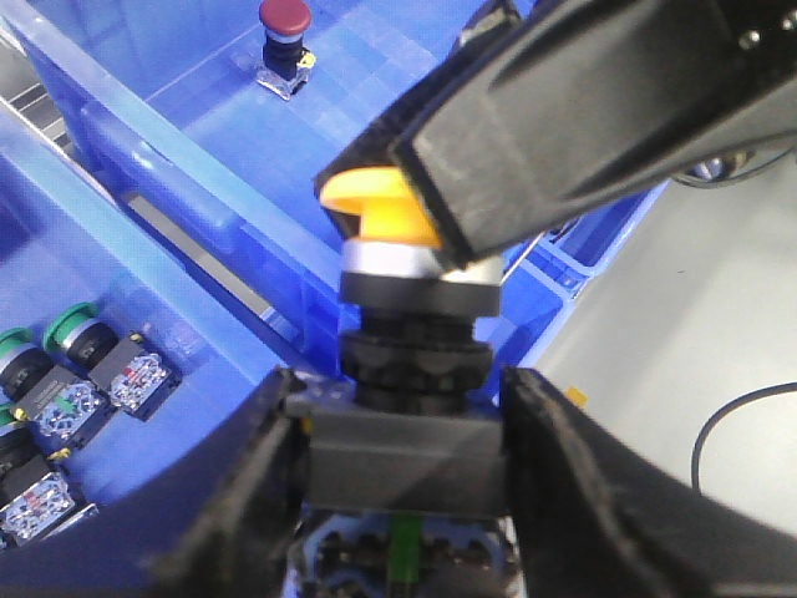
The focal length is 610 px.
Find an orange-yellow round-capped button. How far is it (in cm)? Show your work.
Position in the image: (375, 193)
Edges: (378, 239), (386, 167)
Size in pixels = √((386 − 378)² + (239 − 167)²) = 72 px
Real size ≈ 1.2 cm
Depth = focal length × real size / size in pixels = 610 × 1.2 / 72 = 10.2 cm
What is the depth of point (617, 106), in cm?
8.9
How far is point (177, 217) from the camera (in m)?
0.34
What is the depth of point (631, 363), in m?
1.30
